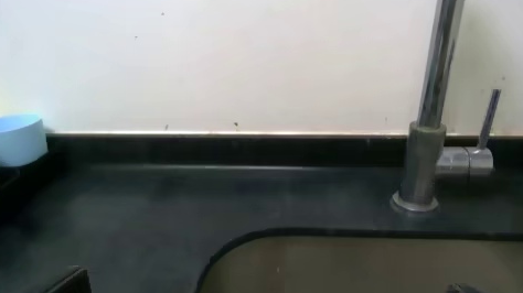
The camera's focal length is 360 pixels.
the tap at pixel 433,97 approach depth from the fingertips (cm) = 28.2
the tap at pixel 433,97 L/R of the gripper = right
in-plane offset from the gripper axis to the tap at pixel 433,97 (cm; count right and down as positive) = (16.3, 3.5)
